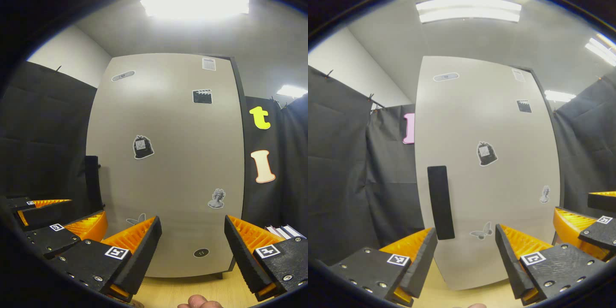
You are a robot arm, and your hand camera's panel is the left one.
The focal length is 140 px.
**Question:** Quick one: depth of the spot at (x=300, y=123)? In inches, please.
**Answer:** 22.9in

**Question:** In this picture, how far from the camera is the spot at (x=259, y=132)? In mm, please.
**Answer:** 873mm

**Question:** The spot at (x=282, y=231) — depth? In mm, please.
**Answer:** 260mm

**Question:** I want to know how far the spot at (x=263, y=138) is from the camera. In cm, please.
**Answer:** 83.8cm

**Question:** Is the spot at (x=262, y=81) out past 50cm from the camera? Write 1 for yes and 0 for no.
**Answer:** 1

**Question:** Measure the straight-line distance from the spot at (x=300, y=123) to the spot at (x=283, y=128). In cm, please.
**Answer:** 19.7cm

